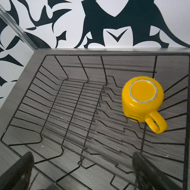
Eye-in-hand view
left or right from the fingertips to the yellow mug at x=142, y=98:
Right
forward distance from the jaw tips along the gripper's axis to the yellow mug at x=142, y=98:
12.6 cm
